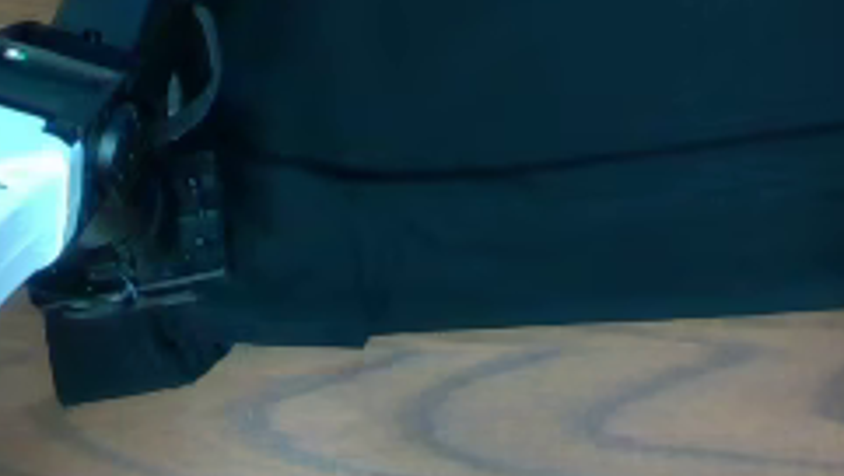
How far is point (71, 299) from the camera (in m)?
0.780
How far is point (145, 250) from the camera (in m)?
0.748
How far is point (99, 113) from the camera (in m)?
0.609
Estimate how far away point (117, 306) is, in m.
0.789
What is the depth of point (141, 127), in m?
0.651
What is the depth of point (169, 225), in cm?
76.1
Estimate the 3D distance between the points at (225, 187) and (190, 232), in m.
0.028
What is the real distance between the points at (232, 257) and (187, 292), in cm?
3.5
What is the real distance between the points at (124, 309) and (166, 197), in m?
0.072
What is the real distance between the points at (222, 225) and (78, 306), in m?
0.082
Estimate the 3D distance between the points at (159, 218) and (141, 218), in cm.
1.9
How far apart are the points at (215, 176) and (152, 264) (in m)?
0.055
